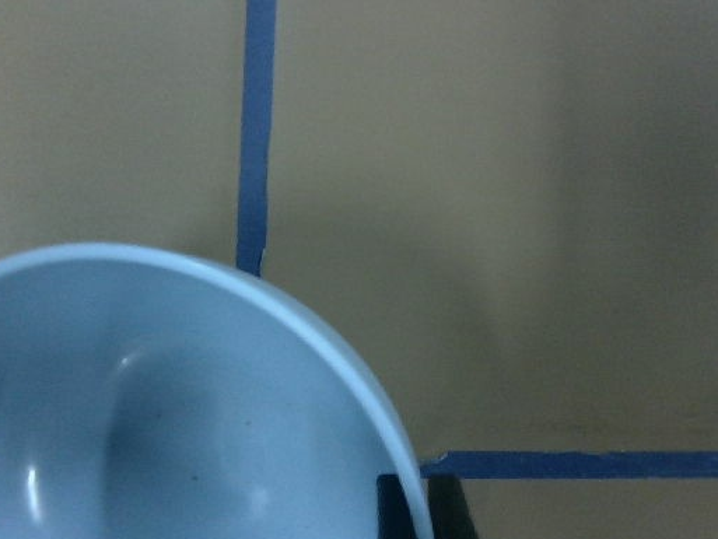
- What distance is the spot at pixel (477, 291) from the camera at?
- About 22.8 centimetres from the camera.
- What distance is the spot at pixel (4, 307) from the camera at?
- About 15.4 centimetres from the camera.
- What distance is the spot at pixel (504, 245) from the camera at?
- About 22.9 centimetres from the camera.
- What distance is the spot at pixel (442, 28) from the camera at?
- About 22.7 centimetres from the camera.
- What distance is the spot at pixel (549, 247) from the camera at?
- About 23.0 centimetres from the camera.
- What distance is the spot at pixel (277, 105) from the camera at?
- About 22.1 centimetres from the camera.
